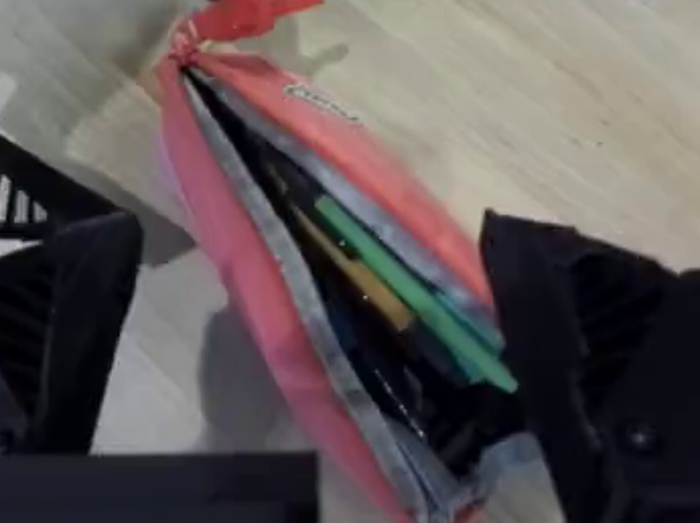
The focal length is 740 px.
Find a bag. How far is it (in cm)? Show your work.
Position in the image: (341, 252)
Endpoints: (206, 8), (481, 502)
Size in pixels = √((481 - 206)² + (502 - 8)²) = 565 px
Actual size ≈ 22.3 cm
Distance = focal length · actual size / size in pixels = 740 · 22.3 / 565 = 29.2 cm
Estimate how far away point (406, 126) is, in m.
0.367
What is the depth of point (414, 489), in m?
0.263
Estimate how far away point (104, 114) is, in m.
0.385
